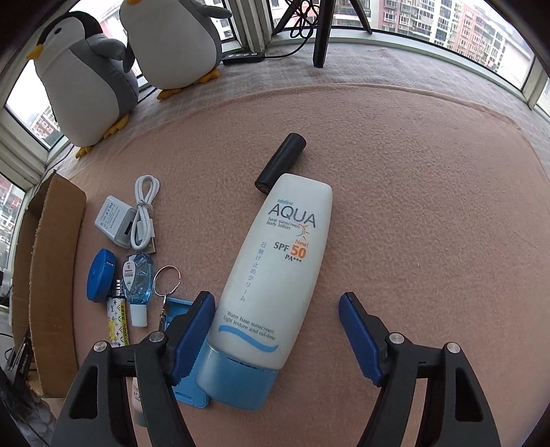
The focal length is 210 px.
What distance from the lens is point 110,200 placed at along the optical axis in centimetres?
15.2

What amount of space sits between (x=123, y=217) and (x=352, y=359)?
19.7cm

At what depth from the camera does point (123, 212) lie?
143 millimetres

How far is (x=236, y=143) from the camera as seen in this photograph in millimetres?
174

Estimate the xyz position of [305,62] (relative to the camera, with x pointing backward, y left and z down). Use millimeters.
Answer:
(-221, -41, -250)

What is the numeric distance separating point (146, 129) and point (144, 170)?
9.2 cm

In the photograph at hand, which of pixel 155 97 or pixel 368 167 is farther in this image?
pixel 155 97

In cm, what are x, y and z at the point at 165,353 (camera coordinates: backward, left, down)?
(-6.3, 4.2, 4.3)

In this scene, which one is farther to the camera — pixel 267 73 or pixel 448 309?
pixel 267 73

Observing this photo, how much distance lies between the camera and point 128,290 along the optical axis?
0.130 meters

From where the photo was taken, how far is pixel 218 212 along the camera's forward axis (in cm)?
15.3

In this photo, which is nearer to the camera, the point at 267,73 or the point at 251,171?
the point at 251,171

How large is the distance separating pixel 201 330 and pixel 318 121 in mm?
186

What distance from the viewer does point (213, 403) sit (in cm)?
10.8

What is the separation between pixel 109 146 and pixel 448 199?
0.426m

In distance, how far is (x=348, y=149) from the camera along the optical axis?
156mm

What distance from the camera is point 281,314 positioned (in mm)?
98

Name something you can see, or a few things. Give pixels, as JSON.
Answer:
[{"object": "black tripod leg", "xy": [323, 37]}]
